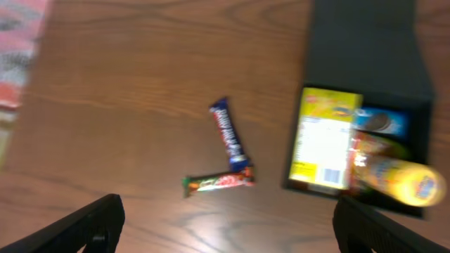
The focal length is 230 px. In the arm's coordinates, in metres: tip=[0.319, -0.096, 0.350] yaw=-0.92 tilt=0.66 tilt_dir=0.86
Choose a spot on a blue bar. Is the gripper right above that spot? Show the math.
Blue bar: pixel (228, 133)
Going straight down, the gripper lands at: (256, 178)
Error right in the picture ≈ -0.051 m
Error up in the picture ≈ 0.087 m
Picture right, in the arm's axes = (cos(yaw), sin(yaw)) = (cos(-0.92), sin(-0.92)) = (0.606, -0.796)
Picture up, in the arm's axes = (-sin(yaw), cos(yaw)) = (0.796, 0.606)
Move = error right · picture right + error up · picture up = -0.051 · (0.606, -0.796) + 0.087 · (0.796, 0.606) = (0.038, 0.093) m
New position = tip + move = (0.319, -0.096) + (0.038, 0.093) = (0.357, -0.003) m
Distance to move = √(0.038² + 0.093²) = 0.100 m
Lined up (within 0.02 m)? 0.100 ≥ 0.02, so no
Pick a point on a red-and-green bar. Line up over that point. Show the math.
Red-and-green bar: pixel (219, 183)
Going straight down, the gripper lands at: (256, 178)
Error right in the picture ≈ -0.069 m
Error up in the picture ≈ -0.009 m
Picture right, in the arm's axes = (cos(yaw), sin(yaw)) = (cos(-0.92), sin(-0.92)) = (0.606, -0.796)
Picture up, in the arm's axes = (-sin(yaw), cos(yaw)) = (0.796, 0.606)
Move = error right · picture right + error up · picture up = -0.069 · (0.606, -0.796) + (-0.009) · (0.796, 0.606) = (-0.049, 0.049) m
New position = tip + move = (0.319, -0.096) + (-0.049, 0.049) = (0.270, -0.047) m
Distance to move = √((-0.049)² + 0.049²) = 0.069 m
Lined up to begin with (within 0.02 m)? 0.069 ≥ 0.02, so no
